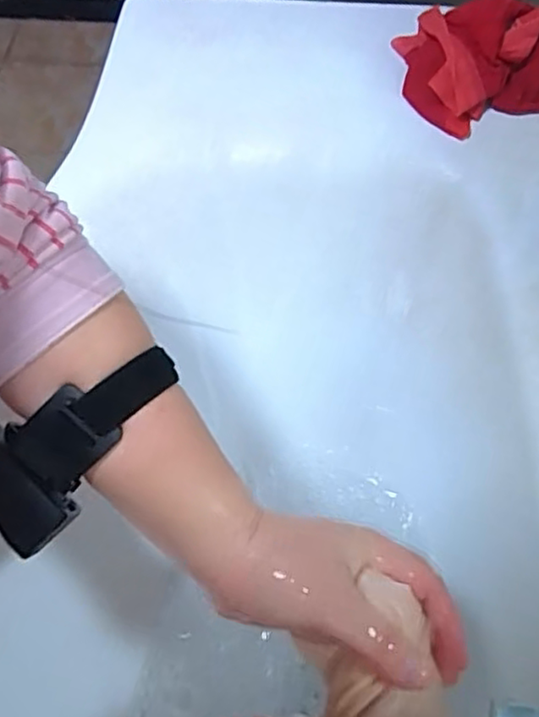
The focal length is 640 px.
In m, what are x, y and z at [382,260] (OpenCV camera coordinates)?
(0.081, -0.071, 0.447)

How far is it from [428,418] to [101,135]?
0.305 metres

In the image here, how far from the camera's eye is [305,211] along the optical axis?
0.457 meters

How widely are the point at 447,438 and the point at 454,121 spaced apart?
222 millimetres

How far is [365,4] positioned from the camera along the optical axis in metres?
0.481

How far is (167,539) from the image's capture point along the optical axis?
31.6cm

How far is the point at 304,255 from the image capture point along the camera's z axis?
0.460 metres

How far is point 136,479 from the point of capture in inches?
12.28

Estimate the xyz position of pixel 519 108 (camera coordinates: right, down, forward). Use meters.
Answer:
(0.182, -0.183, 0.433)

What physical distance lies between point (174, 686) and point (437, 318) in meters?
0.286

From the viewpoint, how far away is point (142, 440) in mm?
310

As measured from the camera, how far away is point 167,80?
18.40 inches

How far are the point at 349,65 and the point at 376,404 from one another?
0.858 feet

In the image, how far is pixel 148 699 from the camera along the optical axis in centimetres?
43.9

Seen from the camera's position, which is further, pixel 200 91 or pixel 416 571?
pixel 200 91

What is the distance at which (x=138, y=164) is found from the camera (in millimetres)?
455

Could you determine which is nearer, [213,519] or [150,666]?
[213,519]

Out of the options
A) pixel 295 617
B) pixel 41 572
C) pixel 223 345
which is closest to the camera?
pixel 295 617

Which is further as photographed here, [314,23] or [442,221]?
[314,23]

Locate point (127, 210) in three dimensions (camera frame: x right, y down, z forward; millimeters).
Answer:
(-99, -106, 455)

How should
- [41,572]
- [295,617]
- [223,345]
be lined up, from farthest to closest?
[223,345] > [41,572] > [295,617]

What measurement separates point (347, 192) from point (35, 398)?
0.847ft

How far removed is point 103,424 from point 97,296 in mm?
59
